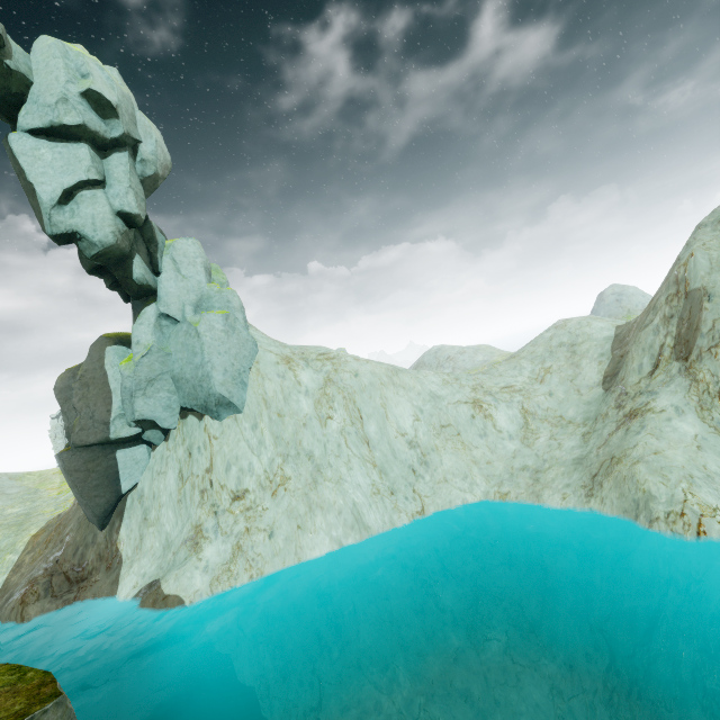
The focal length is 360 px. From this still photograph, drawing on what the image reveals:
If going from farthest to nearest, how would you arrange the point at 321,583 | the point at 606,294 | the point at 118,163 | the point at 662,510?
the point at 606,294 > the point at 118,163 > the point at 321,583 > the point at 662,510

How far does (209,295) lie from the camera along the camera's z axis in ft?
75.4

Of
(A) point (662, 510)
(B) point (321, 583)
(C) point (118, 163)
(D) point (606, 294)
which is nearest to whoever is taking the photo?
(A) point (662, 510)

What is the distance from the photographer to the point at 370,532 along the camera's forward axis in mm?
17984

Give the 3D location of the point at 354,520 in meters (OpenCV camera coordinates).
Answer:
(-0.26, 8.09, 18.17)

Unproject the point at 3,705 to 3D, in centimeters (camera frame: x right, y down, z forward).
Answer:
(-538, 523, 544)

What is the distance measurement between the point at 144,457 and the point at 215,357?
26.6ft

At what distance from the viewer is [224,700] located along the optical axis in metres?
14.2

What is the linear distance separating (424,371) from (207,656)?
18.7 m

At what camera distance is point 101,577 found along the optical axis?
20.4 metres

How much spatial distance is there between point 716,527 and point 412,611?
11734 mm

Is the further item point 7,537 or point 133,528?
point 7,537

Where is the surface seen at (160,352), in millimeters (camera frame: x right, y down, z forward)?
(-11553, -423, 20828)

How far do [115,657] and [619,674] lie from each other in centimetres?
2015

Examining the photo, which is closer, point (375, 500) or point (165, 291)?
point (375, 500)

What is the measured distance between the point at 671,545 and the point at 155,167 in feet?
95.2

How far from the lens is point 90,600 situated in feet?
64.2

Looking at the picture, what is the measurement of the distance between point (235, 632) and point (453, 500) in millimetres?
11630

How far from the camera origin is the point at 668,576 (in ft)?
39.2

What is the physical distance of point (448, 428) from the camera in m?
21.5

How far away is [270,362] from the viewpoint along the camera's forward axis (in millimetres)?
23156

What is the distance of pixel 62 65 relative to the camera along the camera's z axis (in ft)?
55.5

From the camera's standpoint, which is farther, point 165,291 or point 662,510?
point 165,291
